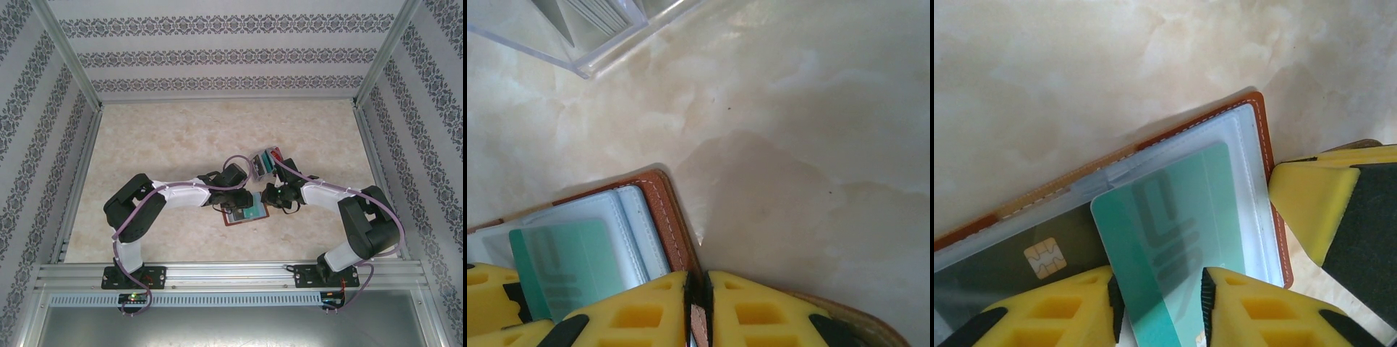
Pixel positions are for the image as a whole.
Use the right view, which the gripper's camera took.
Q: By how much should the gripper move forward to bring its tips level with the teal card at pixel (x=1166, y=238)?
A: Estimated 7mm.
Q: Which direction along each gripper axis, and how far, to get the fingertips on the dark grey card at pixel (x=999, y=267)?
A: Move 45mm left, 16mm up and 11mm back.
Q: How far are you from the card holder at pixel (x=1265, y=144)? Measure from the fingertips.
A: roughly 72mm
